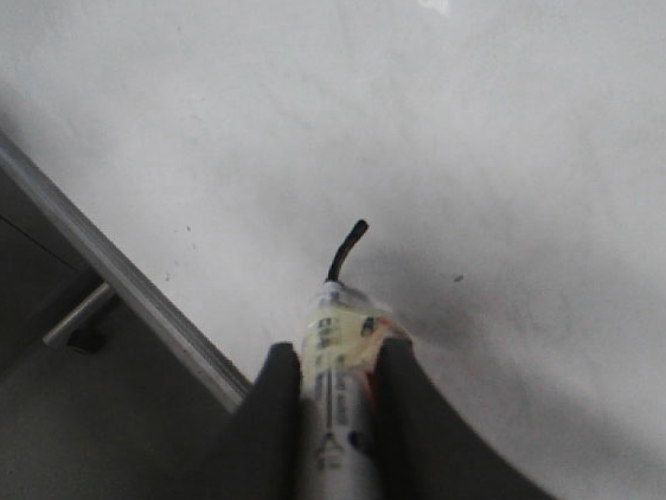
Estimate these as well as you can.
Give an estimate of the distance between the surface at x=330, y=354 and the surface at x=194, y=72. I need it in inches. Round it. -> Approx. 6 in
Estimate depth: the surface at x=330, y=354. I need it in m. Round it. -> Approx. 0.11 m
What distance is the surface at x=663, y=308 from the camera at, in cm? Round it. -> Approx. 14 cm
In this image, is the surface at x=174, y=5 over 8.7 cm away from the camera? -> Yes
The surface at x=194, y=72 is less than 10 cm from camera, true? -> No
